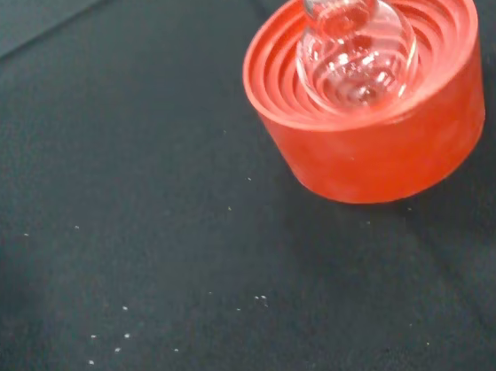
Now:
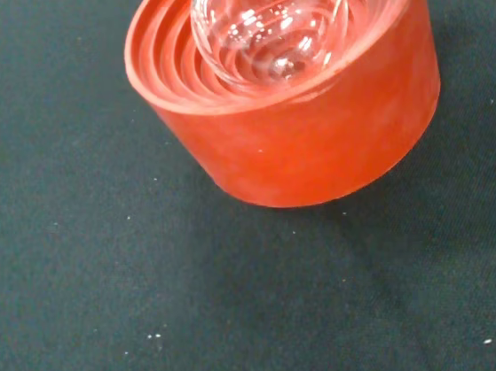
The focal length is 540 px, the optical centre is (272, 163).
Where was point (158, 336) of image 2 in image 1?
[263, 297]
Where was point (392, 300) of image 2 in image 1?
[450, 273]
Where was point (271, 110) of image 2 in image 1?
[367, 128]
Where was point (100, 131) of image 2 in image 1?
[198, 140]
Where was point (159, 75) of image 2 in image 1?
[269, 98]
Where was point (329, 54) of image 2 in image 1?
[403, 87]
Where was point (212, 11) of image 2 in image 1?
[315, 52]
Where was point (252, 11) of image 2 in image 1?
[346, 54]
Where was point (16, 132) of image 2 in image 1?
[123, 138]
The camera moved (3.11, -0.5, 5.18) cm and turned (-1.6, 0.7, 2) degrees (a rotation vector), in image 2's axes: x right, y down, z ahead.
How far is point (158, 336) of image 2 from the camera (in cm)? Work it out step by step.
In image 1: (263, 297)
Lens distortion: small
Corrected for the turn = (263, 297) rotated by (1.6, -0.7, -2) degrees = (261, 281)
Parallax in x = 261 - 158 = 103 px
Pixels from centre = 261 - 272 = -11 px
Depth = (focal length * move right - pixels from centre * move ahead) / parallax = (540 * 3.11 - (-11) * 5.18) / 103 = (1679.4 - (-56.98)) / 103 = 1736.38 / 103 = 16.9 cm
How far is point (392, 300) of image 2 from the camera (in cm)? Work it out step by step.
In image 1: (450, 273)
Lens distortion: small
Corrected for the turn = (450, 273) rotated by (1.6, -0.7, -2) degrees = (445, 251)
Parallax in x = 445 - 392 = 53 px
Pixels from centre = 445 - 272 = 173 px
Depth = (focal length * move right - pixels from centre * move ahead) / parallax = (540 * 3.11 - 173 * 5.18) / 53 = (1679.4 - 896.14) / 53 = 783.26 / 53 = 14.8 cm
